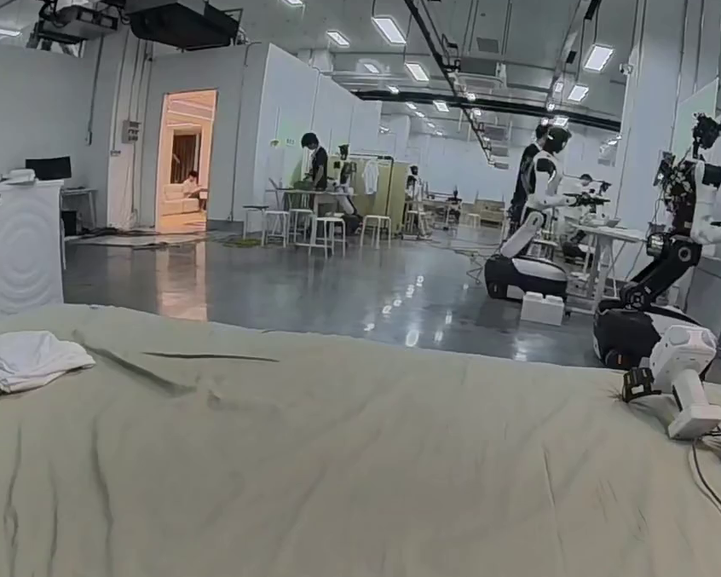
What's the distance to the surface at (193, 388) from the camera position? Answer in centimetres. about 71.4 centimetres
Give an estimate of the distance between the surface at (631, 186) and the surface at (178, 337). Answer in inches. about 215.3 inches
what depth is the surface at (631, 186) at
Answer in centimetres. about 499.1 centimetres
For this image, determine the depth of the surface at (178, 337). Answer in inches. about 38.7 inches
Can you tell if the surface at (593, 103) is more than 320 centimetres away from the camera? yes
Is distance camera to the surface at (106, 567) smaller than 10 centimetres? no
